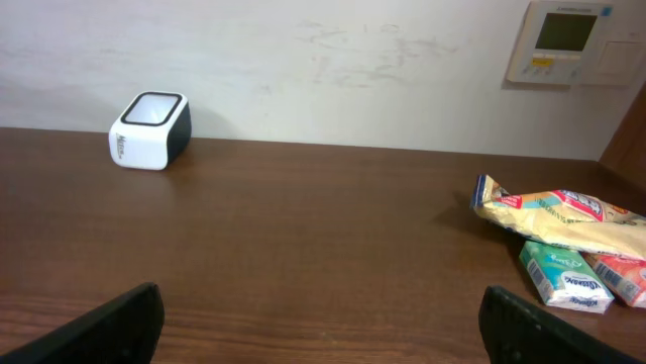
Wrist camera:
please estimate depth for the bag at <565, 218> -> 37.4 cm
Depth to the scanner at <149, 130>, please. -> 48.1 cm
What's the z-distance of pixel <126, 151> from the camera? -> 48.9 cm
